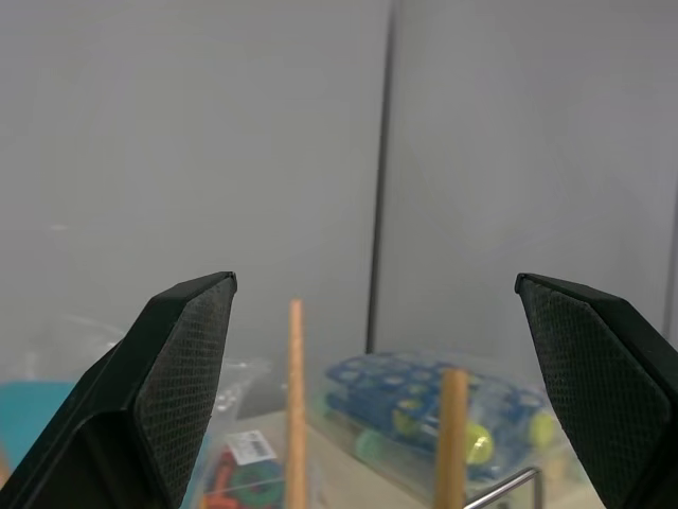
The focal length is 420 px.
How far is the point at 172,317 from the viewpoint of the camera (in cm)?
7.1

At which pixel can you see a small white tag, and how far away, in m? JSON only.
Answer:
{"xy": [249, 446], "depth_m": 0.401}

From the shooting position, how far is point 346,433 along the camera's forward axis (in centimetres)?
49.1

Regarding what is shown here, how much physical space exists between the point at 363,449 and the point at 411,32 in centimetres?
74.3

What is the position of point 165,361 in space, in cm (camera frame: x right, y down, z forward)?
(-2.7, 1.6, 6.5)

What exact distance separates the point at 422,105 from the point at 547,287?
811mm

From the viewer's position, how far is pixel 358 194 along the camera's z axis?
2.685ft

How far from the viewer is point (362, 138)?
805 mm

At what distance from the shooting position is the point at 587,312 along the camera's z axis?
7.5 centimetres

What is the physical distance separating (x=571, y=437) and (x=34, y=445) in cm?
9.0

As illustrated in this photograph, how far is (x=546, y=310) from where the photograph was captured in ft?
0.302

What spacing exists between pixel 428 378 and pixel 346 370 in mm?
115

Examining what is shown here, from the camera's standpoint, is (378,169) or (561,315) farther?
(378,169)

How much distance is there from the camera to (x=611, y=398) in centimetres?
6.8

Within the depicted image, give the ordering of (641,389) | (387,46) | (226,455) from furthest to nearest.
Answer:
1. (387,46)
2. (226,455)
3. (641,389)

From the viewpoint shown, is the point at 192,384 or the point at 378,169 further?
the point at 378,169

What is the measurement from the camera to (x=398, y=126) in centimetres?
82.5

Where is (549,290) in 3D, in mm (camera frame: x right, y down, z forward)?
(46, 7, 91)
